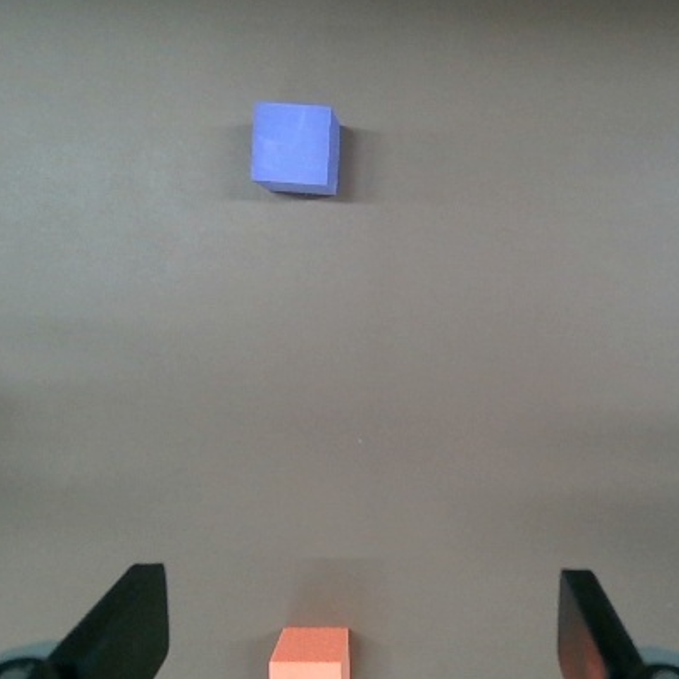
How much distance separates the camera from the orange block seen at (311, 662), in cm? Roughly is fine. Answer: Depth: 55cm.
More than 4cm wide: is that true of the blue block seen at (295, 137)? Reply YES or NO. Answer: YES
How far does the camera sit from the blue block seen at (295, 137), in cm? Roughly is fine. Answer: Roughly 51cm.
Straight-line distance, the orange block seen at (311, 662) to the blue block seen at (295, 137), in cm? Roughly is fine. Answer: The distance is about 43cm.
